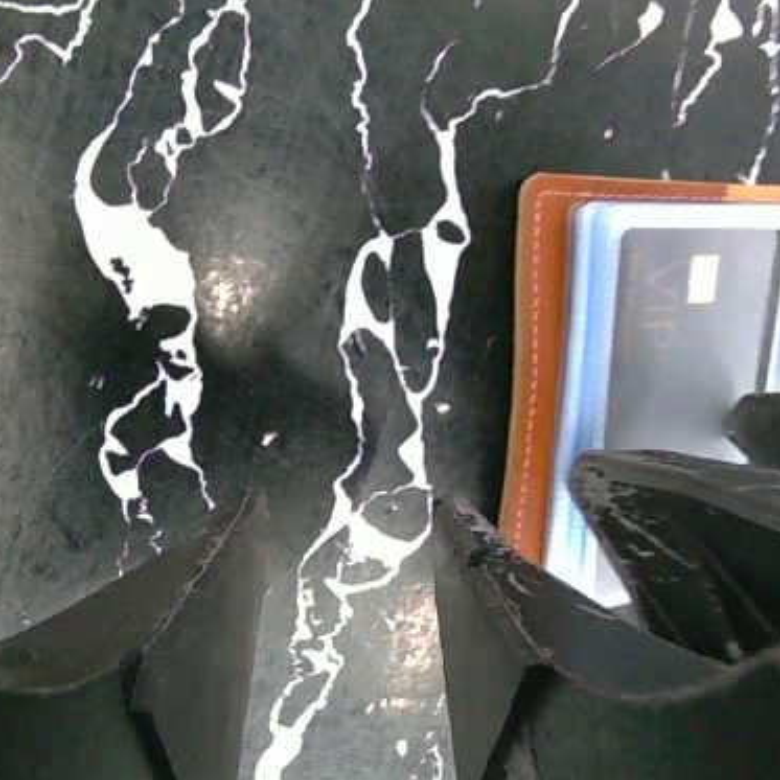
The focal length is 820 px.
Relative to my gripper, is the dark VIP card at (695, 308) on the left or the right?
Confirmed: right.
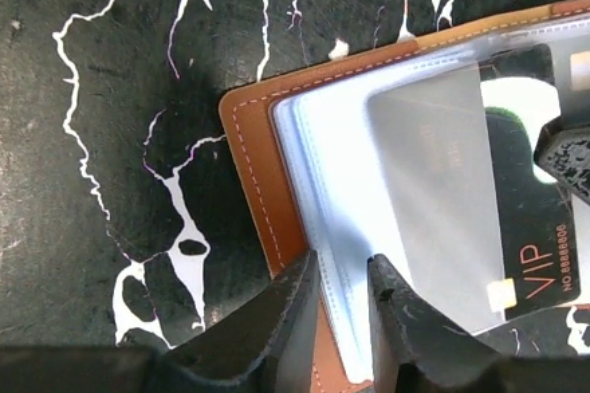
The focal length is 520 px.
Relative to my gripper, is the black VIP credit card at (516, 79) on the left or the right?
Confirmed: right.
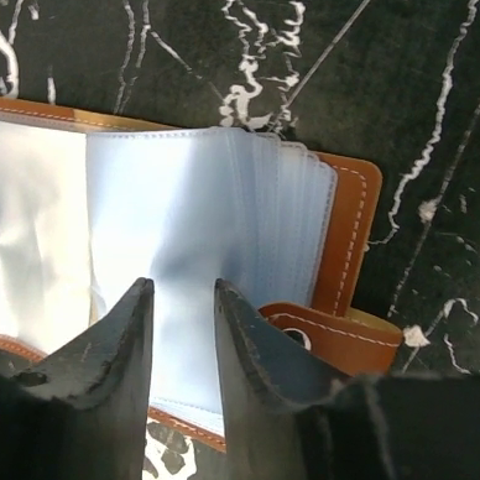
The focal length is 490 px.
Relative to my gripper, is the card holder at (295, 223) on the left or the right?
Confirmed: right.
